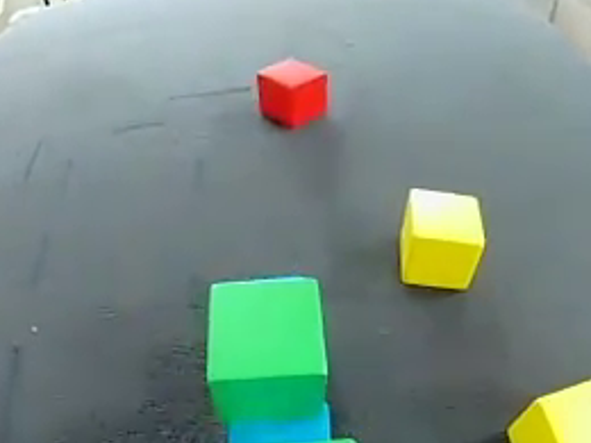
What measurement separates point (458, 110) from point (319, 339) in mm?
253

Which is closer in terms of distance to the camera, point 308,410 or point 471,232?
point 308,410

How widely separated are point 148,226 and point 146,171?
0.155ft

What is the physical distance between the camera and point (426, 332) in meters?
0.189

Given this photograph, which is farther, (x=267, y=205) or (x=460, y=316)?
(x=267, y=205)

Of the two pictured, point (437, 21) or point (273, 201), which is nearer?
point (273, 201)

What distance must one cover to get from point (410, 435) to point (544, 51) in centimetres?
42.9

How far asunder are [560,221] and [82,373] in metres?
0.253

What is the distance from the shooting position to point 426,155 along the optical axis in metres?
0.277

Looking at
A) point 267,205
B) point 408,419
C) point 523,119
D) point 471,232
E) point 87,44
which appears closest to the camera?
point 408,419

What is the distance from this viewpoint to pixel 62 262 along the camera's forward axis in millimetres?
219

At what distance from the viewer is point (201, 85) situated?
1.121 feet

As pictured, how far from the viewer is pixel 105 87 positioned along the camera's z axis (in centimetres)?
35.3

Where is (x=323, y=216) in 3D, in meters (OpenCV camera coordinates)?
(0.014, -0.002, 0.237)

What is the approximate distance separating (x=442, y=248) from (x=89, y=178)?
0.658ft

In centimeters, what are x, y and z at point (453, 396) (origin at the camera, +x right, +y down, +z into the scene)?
(6.1, 6.5, 16.7)

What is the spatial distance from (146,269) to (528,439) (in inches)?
6.93

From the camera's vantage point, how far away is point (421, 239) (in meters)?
0.188

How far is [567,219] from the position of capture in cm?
24.3

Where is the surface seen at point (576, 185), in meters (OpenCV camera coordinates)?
(0.175, -0.033, 0.267)

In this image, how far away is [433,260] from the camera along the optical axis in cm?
19.3

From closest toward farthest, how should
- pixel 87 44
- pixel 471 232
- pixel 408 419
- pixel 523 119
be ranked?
pixel 408 419 → pixel 471 232 → pixel 523 119 → pixel 87 44

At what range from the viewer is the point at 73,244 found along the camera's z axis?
22.8 centimetres
